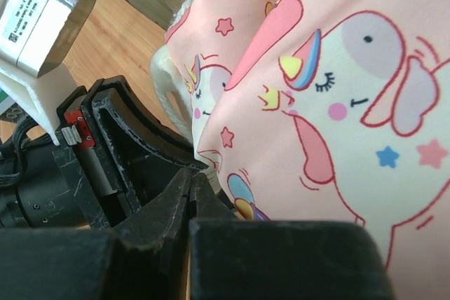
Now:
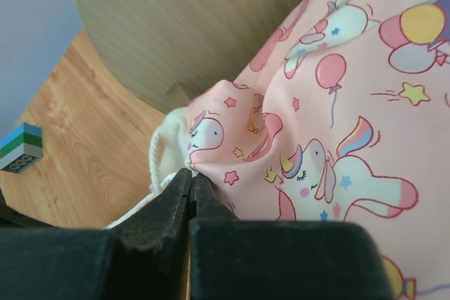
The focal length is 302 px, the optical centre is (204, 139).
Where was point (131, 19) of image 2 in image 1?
out of view
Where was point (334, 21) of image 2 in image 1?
out of view
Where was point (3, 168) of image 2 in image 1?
[0, 117]
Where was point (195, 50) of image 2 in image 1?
out of view
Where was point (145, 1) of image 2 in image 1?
out of view
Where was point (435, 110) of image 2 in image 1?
out of view
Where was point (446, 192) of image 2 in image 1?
out of view
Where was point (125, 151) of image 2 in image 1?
hidden
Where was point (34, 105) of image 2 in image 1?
hidden
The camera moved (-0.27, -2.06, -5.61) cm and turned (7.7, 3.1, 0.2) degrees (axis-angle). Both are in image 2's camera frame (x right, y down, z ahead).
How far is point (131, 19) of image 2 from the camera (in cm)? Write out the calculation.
In image 1: out of view, so can't triangulate
Estimated depth ≈ 16.5 cm
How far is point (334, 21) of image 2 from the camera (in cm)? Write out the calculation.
In image 1: out of view, so can't triangulate
Estimated depth ≈ 15.0 cm
